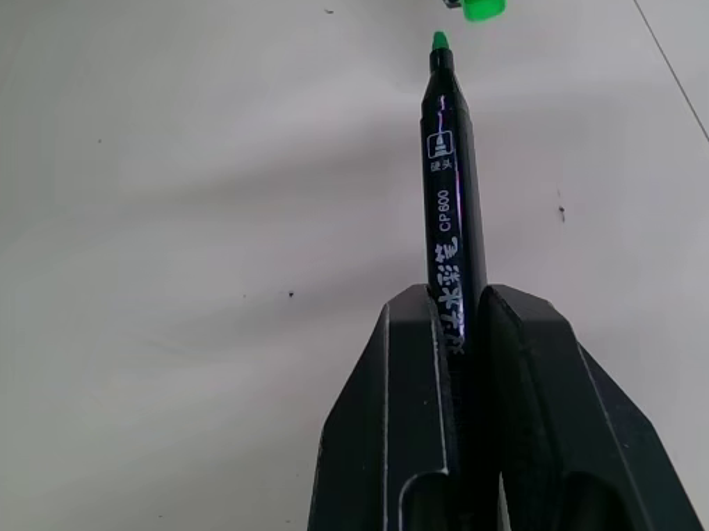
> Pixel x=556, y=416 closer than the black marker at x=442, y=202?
yes
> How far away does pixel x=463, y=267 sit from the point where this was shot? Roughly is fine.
Roughly 9 centimeters.
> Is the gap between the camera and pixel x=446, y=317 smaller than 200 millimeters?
yes
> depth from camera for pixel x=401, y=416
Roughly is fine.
It's roughly 6 centimeters from the lens.
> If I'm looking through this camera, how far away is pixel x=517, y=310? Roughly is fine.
Close to 8 centimeters.
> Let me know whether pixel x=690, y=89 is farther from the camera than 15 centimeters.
yes
